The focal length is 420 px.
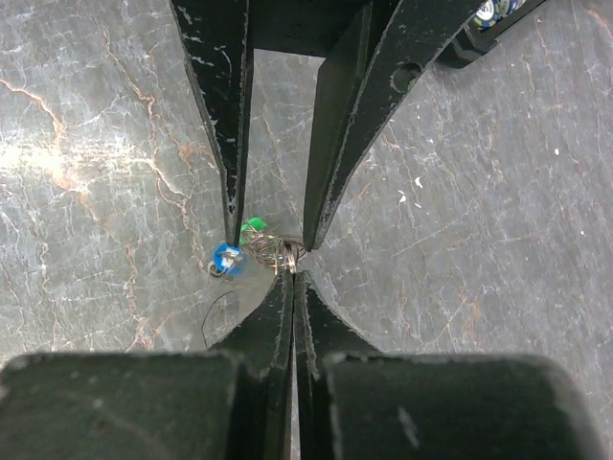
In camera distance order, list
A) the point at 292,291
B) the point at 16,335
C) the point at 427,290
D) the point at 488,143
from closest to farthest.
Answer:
the point at 292,291
the point at 16,335
the point at 427,290
the point at 488,143

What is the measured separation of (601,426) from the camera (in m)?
0.459

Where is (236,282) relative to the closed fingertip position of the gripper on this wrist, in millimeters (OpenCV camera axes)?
(-50, 23, 170)

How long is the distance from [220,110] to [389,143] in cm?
29.0

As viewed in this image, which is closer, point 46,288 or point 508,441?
point 508,441

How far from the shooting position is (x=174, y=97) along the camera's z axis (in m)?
0.315

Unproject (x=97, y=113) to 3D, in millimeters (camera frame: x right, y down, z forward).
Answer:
(-150, -83, 293)

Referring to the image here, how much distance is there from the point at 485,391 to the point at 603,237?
573 millimetres

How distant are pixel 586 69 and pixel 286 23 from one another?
52.8cm

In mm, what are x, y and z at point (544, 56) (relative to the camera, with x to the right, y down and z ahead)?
(278, -203, 486)

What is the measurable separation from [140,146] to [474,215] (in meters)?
0.318

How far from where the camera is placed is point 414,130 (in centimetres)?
40.0

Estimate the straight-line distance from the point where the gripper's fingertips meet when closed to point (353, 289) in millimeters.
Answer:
216

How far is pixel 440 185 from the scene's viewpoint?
1.332ft

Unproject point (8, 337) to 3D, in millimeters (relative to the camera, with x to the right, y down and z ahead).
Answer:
(-191, 69, 259)

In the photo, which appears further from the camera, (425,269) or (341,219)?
(425,269)

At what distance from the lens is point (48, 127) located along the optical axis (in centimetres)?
28.0

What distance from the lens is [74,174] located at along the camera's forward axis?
0.283 m

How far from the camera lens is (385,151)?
0.385 meters

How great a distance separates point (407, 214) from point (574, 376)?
0.887 ft

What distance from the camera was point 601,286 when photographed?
483 mm

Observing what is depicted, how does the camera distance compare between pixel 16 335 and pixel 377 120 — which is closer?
pixel 377 120

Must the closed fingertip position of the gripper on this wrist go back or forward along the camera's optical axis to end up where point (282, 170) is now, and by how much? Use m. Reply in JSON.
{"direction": "forward", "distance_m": 0.194}

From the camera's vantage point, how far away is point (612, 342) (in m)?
0.481

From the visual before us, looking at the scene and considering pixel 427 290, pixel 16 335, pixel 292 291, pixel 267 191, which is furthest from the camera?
pixel 427 290

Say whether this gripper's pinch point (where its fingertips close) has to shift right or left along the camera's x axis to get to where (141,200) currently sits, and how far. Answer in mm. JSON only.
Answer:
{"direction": "left", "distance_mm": 116}

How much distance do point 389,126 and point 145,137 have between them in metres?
0.217
